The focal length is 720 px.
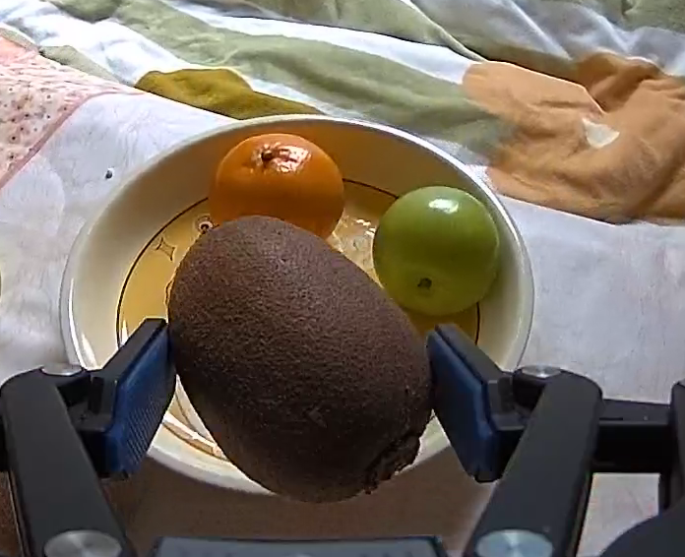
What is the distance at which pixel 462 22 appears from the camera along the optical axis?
782 mm

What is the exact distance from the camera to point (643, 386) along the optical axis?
313mm

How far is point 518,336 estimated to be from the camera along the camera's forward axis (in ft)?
0.953

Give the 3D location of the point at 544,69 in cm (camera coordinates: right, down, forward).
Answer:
(21.9, -21.8, 74.2)

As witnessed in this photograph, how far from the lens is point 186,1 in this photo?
84.6cm

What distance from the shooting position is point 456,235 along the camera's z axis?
0.987 feet

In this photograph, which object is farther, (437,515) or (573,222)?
(573,222)

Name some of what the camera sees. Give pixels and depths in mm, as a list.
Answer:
- green apple (437, 249): 302 mm
- kiwi (302, 370): 125 mm
- bowl (512, 268): 314 mm

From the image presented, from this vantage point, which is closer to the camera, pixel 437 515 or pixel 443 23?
pixel 437 515

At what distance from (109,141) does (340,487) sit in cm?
33.6

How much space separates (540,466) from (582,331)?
270mm

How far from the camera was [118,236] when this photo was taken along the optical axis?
1.111 feet

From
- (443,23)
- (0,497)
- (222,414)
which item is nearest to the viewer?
(222,414)

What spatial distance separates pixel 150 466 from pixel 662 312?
24.6 cm

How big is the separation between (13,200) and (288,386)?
0.320 m

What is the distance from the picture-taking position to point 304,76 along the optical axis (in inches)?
28.80

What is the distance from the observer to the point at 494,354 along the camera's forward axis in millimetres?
295

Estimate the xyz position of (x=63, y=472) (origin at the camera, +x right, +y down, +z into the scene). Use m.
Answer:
(-0.030, 0.022, 0.074)
